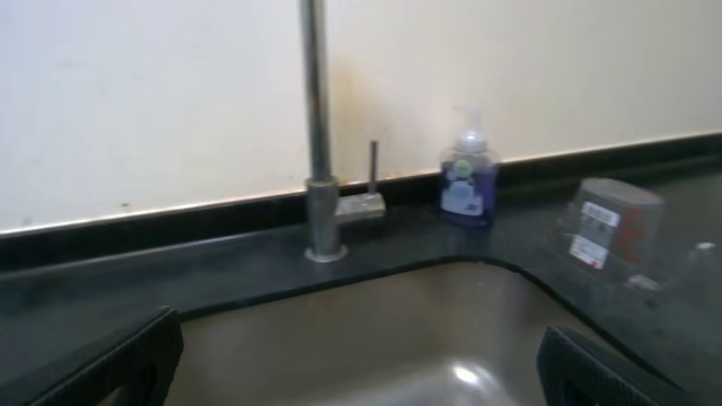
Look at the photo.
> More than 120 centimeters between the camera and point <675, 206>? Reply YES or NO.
NO.
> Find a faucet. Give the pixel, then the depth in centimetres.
<317, 135>, 39.1 centimeters
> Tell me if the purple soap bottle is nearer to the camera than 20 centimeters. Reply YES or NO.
NO.
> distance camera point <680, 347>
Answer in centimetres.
30.6 centimeters.
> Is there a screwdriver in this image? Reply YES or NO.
NO.
